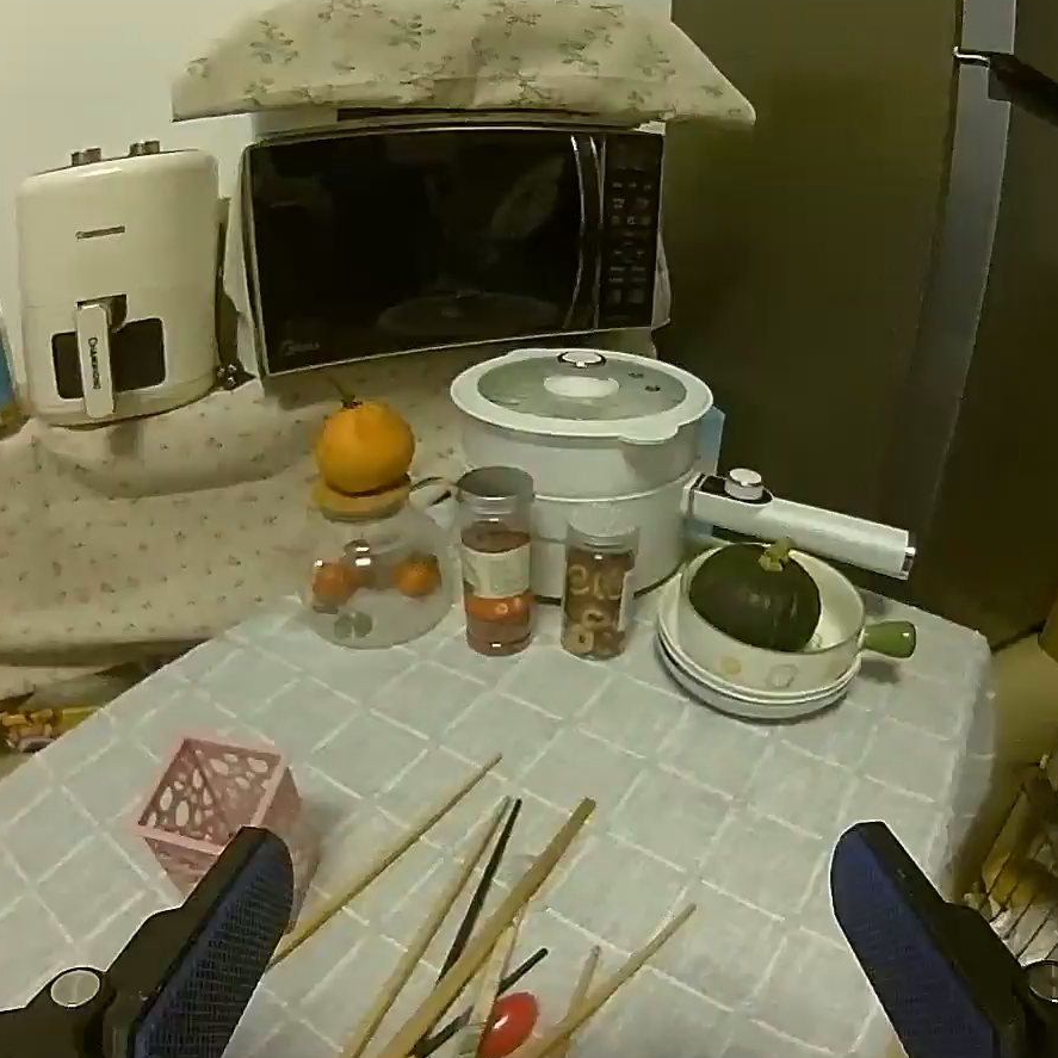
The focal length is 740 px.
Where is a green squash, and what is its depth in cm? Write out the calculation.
Pixel: (755, 593)
Opposite edges: (687, 596), (818, 596)
Span in the image = 818 - 687 = 131 px
Physical span ≈ 9.8 cm
Depth = focal length × physical span / span in the image = 740 × 9.8 / 131 = 55.4 cm
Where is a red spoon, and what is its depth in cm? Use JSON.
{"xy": [511, 1024], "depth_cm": 35.1}
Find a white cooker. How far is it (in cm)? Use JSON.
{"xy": [604, 426], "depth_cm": 55.0}
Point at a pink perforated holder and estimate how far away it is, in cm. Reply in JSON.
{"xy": [212, 792], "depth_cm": 39.8}
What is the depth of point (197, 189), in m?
0.591
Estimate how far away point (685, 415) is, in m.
0.575
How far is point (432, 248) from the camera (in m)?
0.646
